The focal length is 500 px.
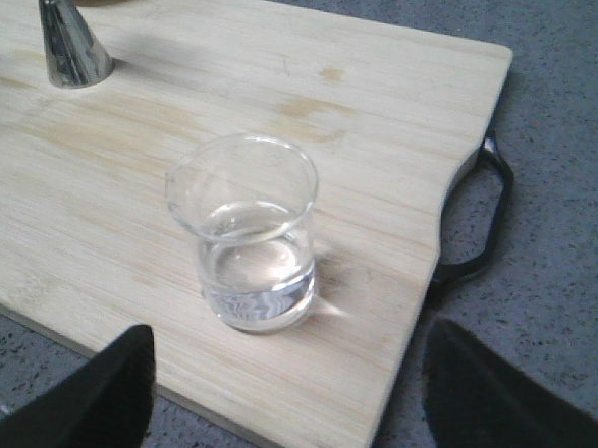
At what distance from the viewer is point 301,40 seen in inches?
13.03

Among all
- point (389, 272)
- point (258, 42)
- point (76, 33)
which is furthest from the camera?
point (258, 42)

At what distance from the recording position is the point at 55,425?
73 millimetres

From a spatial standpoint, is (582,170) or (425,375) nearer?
(425,375)

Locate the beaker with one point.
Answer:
(247, 232)

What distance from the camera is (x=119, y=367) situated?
91 mm

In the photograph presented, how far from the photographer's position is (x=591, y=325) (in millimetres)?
209

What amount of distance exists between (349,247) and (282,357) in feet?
0.189

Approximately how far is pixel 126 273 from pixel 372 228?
0.352 feet

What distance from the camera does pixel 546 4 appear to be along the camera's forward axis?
39.1 cm

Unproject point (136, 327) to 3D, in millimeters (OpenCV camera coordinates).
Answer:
(-36, 23, 109)

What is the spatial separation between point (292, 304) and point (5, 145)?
19.0 centimetres

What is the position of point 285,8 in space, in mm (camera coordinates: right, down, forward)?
(-10, -155, 360)

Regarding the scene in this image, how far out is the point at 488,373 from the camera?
0.089 meters

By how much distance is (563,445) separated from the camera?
0.068 m

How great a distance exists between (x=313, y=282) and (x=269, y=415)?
0.173 feet

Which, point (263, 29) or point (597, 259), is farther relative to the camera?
point (263, 29)

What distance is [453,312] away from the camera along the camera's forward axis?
215 millimetres
